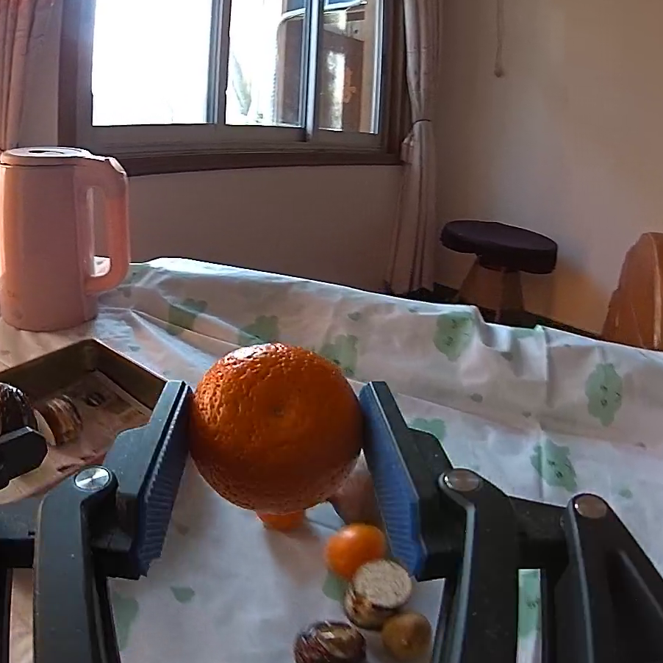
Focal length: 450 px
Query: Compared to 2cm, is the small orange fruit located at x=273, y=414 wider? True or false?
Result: True
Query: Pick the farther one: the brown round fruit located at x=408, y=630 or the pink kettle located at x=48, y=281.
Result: pink kettle
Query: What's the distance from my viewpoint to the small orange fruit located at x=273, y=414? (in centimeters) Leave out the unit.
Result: 10.0
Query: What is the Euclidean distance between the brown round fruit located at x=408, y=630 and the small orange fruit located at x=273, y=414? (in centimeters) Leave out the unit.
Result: 17.3
